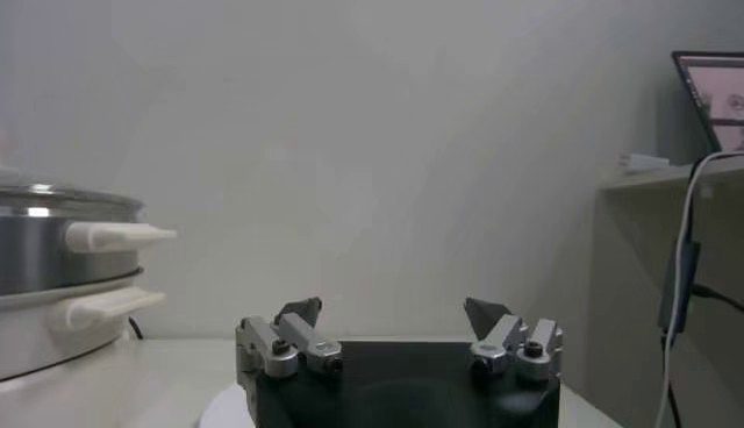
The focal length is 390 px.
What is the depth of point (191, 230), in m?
0.670
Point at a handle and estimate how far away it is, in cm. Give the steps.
Location: (91, 236)
Opposite edges: (65, 237), (173, 237)
Span in the image = 173 - 65 = 108 px
Physical span ~ 8.7 cm
Depth = focal length * physical span / span in the image = 390 * 8.7 / 108 = 31.4 cm
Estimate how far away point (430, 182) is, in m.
0.704
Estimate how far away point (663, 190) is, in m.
0.669
